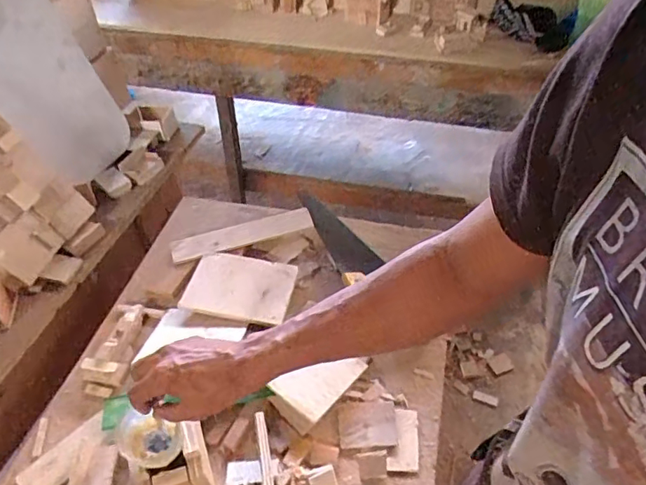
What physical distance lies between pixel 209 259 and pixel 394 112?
89.6 centimetres

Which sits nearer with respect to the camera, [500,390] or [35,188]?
[35,188]

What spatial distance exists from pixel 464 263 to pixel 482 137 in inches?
76.83

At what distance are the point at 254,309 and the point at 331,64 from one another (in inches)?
36.60

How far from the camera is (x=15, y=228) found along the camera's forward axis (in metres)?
0.815

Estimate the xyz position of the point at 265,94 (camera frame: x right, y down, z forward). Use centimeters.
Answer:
(-17.9, -46.5, 164.3)

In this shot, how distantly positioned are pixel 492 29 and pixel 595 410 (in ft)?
4.619

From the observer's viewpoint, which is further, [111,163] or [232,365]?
[111,163]

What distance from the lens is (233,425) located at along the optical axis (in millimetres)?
680

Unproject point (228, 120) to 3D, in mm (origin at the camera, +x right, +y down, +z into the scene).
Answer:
(-346, -445, 1908)

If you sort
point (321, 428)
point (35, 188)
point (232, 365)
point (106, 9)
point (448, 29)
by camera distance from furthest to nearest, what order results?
1. point (106, 9)
2. point (448, 29)
3. point (35, 188)
4. point (321, 428)
5. point (232, 365)

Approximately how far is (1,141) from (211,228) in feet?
1.148

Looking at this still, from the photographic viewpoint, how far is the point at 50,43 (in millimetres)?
884

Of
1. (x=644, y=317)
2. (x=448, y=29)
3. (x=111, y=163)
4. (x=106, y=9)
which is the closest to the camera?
(x=644, y=317)

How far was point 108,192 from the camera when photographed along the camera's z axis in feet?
3.203

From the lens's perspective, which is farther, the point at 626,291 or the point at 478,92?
the point at 478,92

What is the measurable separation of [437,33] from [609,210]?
1308 millimetres

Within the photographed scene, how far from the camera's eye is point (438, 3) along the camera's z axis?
4.745ft

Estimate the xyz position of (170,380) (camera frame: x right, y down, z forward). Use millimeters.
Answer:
(-150, 135, 515)

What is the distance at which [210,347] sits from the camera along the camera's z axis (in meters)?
0.531

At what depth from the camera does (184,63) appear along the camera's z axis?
1.615 metres

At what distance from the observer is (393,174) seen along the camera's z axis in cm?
222.2

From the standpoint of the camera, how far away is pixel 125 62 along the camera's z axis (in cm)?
146.7
